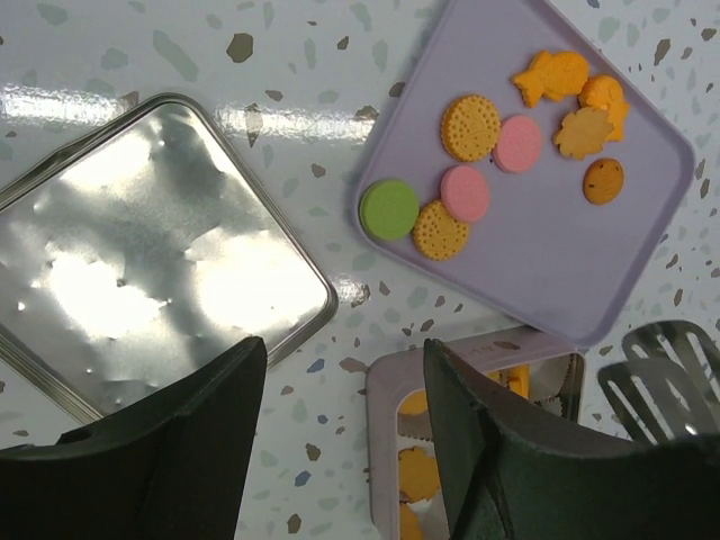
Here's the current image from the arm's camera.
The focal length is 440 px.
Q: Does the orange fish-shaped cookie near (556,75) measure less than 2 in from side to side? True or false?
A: True
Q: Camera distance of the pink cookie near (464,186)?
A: 13.1 in
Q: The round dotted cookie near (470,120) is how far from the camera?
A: 12.7 in
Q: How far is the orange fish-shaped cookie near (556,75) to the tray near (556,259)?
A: 6.1 in
